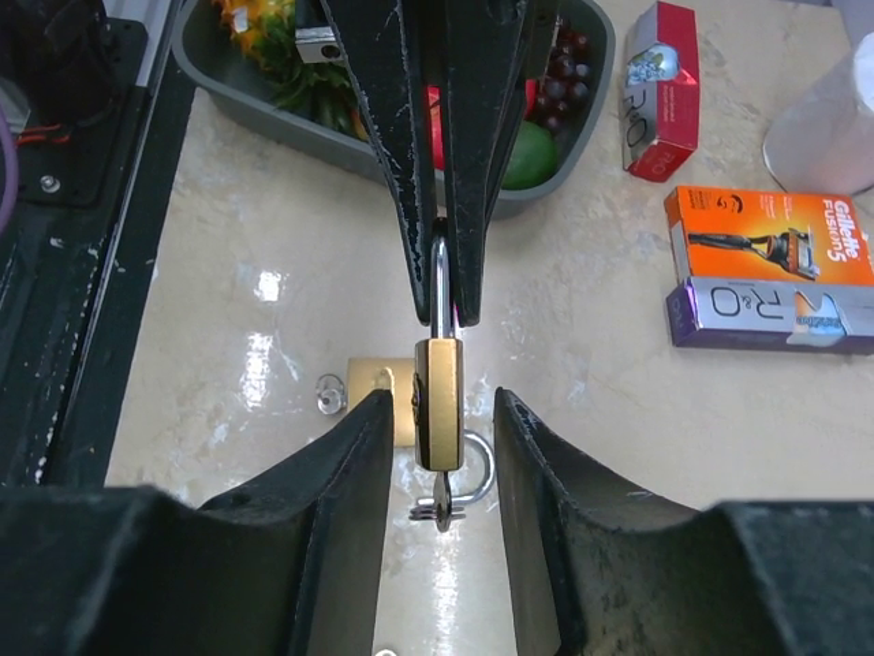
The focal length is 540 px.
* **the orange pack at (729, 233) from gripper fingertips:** 42.7 centimetres
